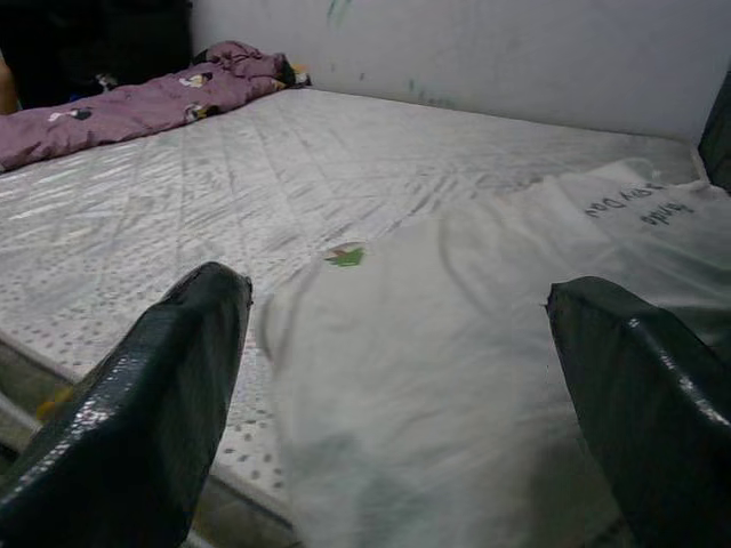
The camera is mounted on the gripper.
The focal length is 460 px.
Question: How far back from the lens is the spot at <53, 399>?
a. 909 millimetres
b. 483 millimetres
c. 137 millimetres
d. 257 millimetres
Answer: b. 483 millimetres

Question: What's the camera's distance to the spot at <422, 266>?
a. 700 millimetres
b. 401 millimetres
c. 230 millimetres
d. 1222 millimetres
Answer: b. 401 millimetres

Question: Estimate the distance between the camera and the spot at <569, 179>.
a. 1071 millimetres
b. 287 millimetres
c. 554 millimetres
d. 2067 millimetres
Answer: c. 554 millimetres

